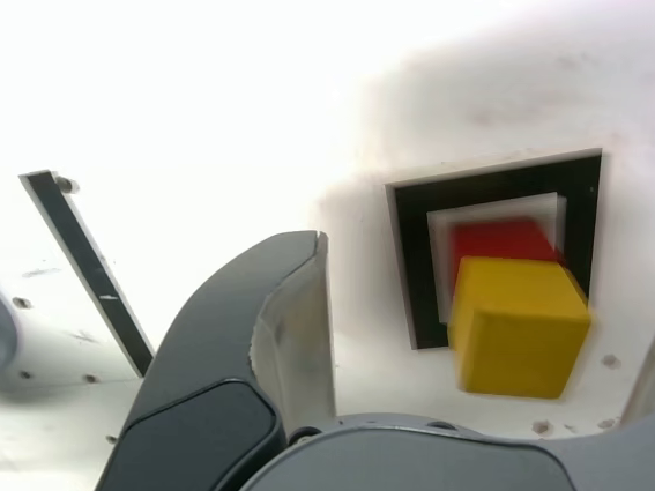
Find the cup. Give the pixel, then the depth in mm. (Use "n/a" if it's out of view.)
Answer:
n/a
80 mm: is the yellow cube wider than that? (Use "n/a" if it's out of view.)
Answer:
no
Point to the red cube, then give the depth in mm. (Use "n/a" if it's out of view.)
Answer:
<501, 240>, 205 mm
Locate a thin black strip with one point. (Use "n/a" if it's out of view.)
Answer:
<87, 267>
